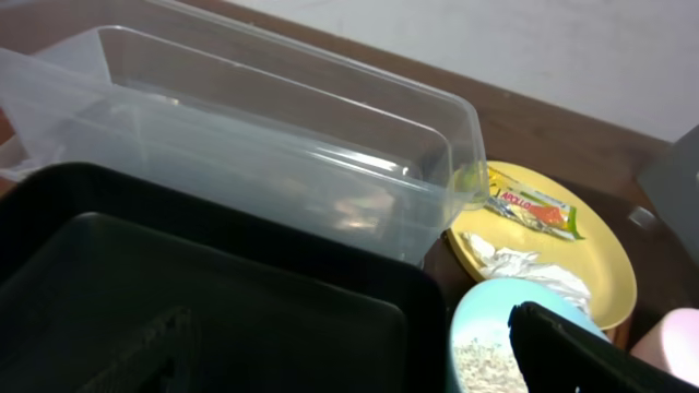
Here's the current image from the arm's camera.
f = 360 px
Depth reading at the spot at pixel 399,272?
approx. 24.7 cm
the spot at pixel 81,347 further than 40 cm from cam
no
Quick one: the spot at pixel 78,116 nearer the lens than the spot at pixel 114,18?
yes
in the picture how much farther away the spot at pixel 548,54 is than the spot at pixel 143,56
approx. 20.9 cm
